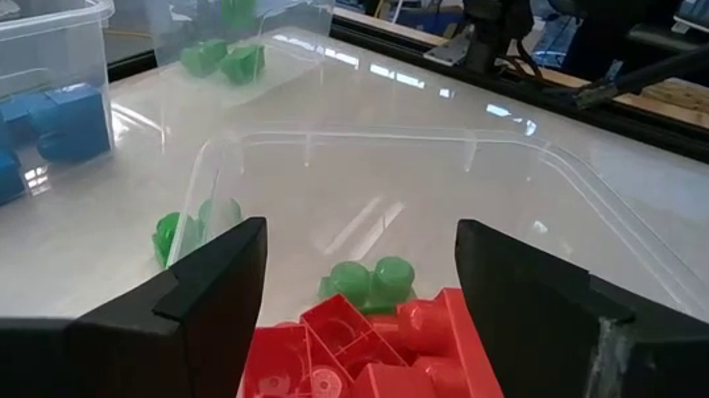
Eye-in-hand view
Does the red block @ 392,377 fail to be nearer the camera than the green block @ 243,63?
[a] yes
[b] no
b

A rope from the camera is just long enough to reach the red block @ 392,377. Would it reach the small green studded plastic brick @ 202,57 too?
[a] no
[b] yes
a

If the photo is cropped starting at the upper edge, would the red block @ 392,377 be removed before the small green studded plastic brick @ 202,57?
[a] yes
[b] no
b

